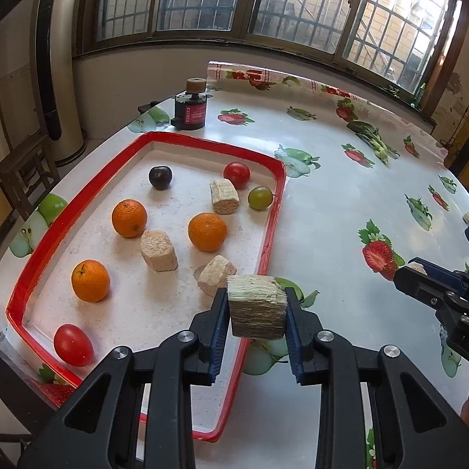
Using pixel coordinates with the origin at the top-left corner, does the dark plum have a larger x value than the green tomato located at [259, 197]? no
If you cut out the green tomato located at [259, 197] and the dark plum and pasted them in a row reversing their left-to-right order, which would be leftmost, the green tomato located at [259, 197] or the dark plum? the green tomato
